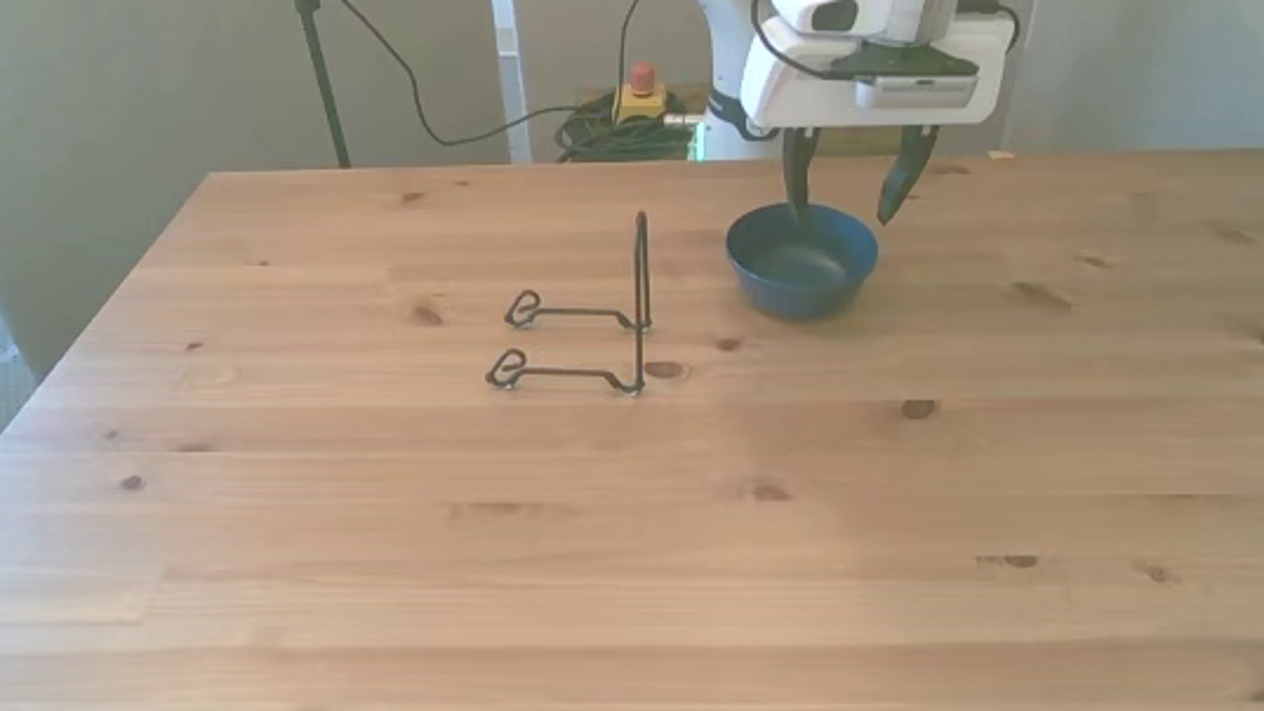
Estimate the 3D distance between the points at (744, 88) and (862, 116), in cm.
9.1
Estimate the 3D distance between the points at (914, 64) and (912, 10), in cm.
6.6
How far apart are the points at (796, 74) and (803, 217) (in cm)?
13.3
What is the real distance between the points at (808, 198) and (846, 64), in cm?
11.8
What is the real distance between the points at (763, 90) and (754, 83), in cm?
1.1
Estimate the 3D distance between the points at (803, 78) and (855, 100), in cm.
4.6
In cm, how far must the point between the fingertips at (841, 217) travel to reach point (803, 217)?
4.1
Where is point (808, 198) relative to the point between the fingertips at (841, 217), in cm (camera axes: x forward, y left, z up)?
-3.1, 3.4, 1.5
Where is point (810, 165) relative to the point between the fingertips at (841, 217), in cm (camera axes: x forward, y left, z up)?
-4.9, 3.6, 4.0
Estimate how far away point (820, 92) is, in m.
0.674
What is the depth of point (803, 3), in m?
0.630
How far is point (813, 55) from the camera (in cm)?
65.0
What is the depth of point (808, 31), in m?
0.628
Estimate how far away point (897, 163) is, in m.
0.737
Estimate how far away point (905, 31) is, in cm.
62.9
